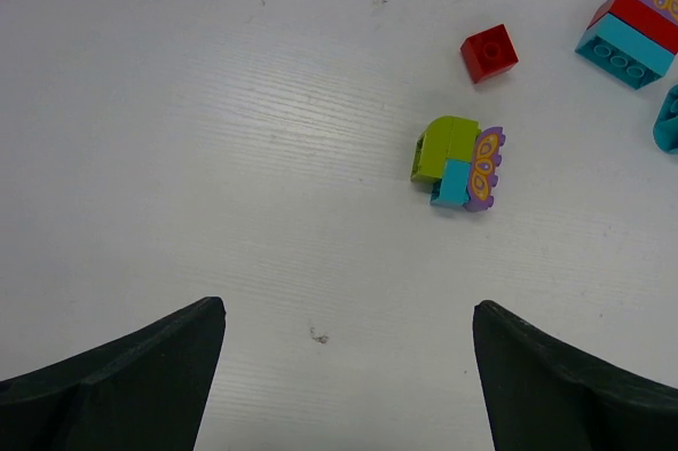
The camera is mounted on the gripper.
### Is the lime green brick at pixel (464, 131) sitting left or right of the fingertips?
right

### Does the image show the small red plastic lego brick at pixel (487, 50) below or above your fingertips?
above

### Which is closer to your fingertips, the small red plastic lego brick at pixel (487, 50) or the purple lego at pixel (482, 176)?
purple lego

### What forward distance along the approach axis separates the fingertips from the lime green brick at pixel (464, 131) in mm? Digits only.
198

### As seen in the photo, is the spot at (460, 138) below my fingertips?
no

